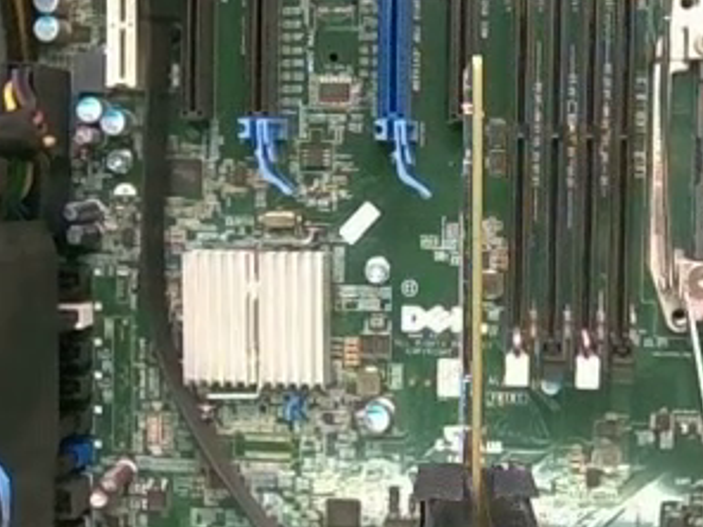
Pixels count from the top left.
[request] To hold on to the motherboard @ x=606, y=155 for as long as possible while panning, which way should the camera go, left or right?
[reply] right
[request] To centre the motherboard @ x=606, y=155 in the next shot, should the wrist yaw right or left?
[reply] right
